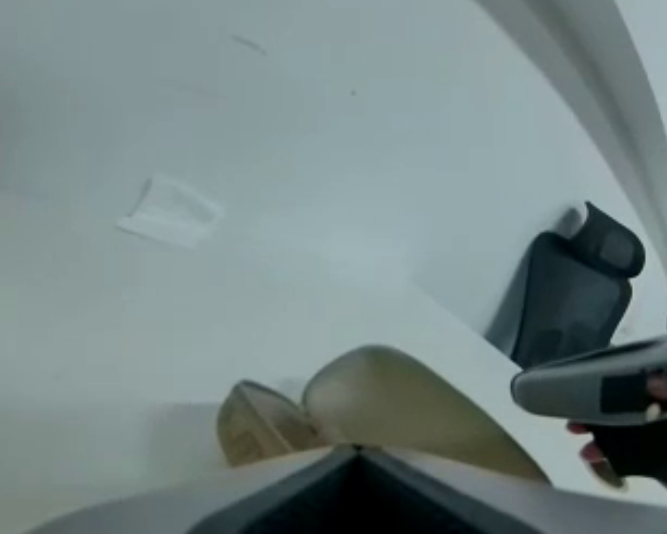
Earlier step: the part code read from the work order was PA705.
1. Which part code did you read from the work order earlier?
The part code I read from the work order was PA705.
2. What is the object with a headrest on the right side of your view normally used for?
Sitting on
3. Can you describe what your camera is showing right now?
A tilted view of a pale wall with a whitish patch on it, a dark mesh-backed office chair, a hand holding a grey object at the right, and beige rounded shapes near the gripper at the bottom.
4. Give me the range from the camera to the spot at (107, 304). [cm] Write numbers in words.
Twenty-five centimetres
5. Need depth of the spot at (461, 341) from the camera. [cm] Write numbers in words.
Forty-eight centimetres
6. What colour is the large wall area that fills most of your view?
White
